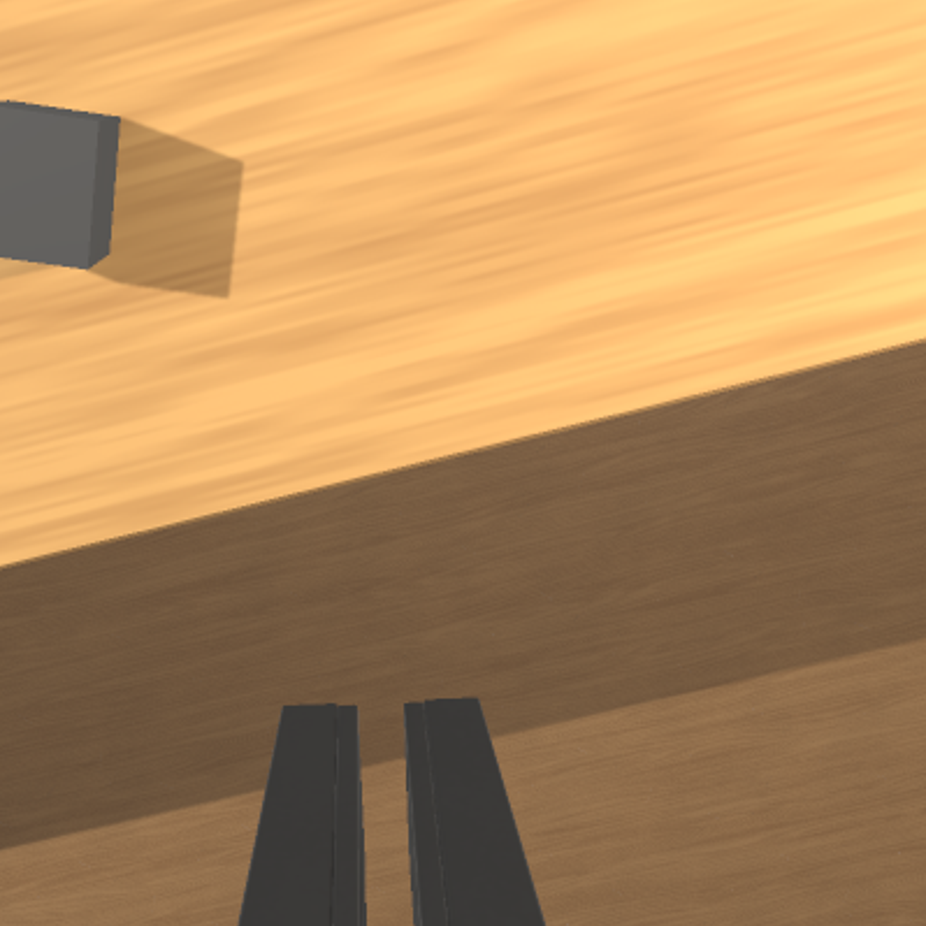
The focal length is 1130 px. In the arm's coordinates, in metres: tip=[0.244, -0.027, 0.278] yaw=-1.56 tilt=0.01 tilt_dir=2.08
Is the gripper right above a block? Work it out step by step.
Block: pixel (42, 184)
Spot straight below the gripper: (367, 298)
Gap right in the picture ≈ -0.084 m
Gap up in the picture ≈ 0.040 m
Picture right, in the arm's axes = (cos(yaw), sin(yaw)) = (cos(-1.56), sin(-1.56)) = (0.011, -1.000)
Picture up, in the arm's axes = (-sin(yaw), cos(yaw)) = (1.000, 0.011)
Move = gap right × picture right + gap up × picture up = -0.084 × (0.011, -1.000) + 0.040 × (1.000, 0.011) = (0.039, 0.084) m
Target = tip + move = (0.244, -0.027) + (0.039, 0.084) = (0.283, 0.057) m
Distance to move = √(0.039² + 0.084²) = 0.093 m
Lined up (within 0.02 m)? 0.093 ≥ 0.02, so no
